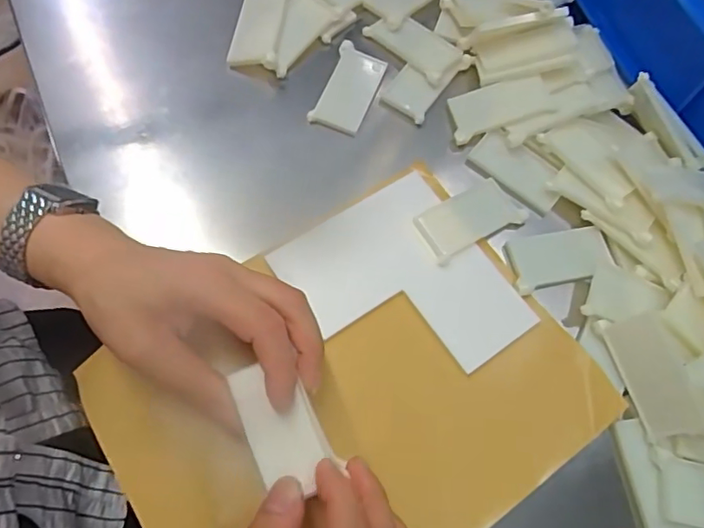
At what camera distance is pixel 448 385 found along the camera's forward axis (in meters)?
0.336

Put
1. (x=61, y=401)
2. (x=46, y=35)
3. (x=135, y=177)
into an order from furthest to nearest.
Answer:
(x=135, y=177)
(x=46, y=35)
(x=61, y=401)

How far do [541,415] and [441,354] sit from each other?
0.068 m

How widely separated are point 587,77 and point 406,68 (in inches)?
5.32

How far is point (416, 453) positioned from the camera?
0.320 meters

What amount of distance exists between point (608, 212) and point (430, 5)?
21.7 centimetres

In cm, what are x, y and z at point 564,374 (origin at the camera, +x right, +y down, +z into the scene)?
(13.0, 6.7, 33.5)

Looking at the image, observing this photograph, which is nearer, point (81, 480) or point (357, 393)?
point (357, 393)

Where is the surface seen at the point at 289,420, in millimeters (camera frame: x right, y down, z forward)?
(-32, 79, 275)

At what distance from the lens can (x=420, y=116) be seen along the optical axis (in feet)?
1.336

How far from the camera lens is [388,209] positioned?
36.7cm

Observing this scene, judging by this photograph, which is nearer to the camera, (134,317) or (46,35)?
(134,317)

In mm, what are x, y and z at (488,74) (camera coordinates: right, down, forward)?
(103, -142, 412)

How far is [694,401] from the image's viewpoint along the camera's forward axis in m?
0.311

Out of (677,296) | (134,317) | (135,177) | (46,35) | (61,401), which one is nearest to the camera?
(134,317)

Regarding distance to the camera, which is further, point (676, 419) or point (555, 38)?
point (555, 38)

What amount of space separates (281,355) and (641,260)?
0.255 m

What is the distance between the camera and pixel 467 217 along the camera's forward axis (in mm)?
375

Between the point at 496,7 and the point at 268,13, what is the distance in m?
0.177

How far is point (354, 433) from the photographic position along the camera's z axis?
1.051ft

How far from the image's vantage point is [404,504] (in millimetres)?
307

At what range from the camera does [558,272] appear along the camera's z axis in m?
0.369

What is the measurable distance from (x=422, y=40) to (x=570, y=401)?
28.8cm
